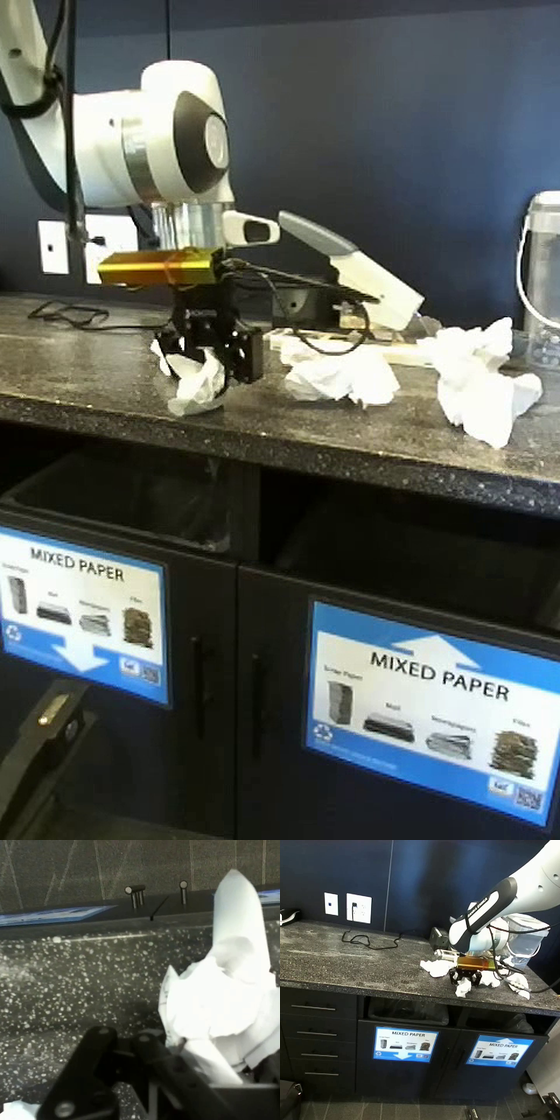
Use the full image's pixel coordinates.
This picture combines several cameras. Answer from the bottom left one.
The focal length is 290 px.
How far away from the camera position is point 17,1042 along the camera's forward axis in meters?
0.193

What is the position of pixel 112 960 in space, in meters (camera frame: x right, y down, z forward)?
(-0.016, -0.011, 0.164)

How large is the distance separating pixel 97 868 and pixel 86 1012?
0.875 metres

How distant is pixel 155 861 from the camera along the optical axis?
91.8cm

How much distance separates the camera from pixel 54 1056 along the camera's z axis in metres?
0.192

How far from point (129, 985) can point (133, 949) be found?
0.070 ft

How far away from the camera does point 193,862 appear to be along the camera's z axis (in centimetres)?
90.0

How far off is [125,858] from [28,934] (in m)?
0.840

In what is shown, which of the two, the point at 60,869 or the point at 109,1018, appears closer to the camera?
the point at 109,1018

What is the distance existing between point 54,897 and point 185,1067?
3.345 feet

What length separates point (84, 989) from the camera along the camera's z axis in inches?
6.80

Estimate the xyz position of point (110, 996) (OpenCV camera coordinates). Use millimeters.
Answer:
(-17, 10, 172)

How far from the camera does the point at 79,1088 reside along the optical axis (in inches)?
3.59

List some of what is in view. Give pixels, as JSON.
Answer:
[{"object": "white crumpled paper", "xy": [217, 999]}]

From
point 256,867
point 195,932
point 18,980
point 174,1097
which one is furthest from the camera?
point 256,867

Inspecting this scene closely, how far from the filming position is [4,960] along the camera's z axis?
17.4 centimetres

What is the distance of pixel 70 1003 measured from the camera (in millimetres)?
177

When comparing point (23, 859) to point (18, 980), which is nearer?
point (18, 980)
